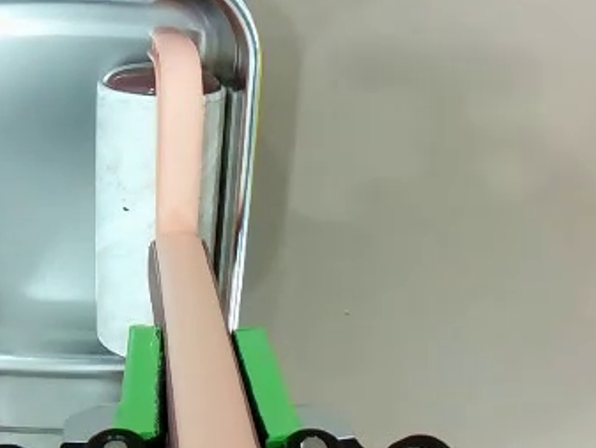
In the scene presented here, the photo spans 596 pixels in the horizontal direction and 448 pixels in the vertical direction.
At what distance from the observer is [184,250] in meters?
0.177

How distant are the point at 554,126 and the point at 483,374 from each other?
0.446ft

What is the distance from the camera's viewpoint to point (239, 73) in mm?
198

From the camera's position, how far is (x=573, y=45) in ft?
0.891

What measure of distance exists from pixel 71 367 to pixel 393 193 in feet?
0.529

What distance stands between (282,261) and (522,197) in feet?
0.391

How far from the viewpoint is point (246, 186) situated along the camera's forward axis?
20.2 centimetres

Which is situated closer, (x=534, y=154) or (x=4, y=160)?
(x=4, y=160)

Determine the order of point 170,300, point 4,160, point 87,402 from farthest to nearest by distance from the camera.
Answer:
point 87,402 > point 4,160 > point 170,300

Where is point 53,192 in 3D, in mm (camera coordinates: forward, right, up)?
(244, -97, 13)

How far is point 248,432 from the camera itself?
0.116 meters

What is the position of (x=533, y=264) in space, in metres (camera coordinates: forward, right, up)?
(0.313, 0.120, -0.021)

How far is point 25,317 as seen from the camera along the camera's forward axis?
261 millimetres

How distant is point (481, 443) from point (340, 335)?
13.0 centimetres

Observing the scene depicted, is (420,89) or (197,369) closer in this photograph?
(197,369)

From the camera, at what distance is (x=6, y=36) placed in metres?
0.216

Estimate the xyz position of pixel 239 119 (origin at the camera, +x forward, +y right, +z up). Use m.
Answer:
(0.199, -0.018, 0.033)

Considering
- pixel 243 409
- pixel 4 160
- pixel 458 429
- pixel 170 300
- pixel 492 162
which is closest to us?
pixel 243 409

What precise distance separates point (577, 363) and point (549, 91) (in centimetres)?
16.6

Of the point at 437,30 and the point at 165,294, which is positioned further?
the point at 437,30

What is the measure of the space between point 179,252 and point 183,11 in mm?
101

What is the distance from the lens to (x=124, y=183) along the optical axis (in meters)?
0.204

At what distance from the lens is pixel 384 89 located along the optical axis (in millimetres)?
260
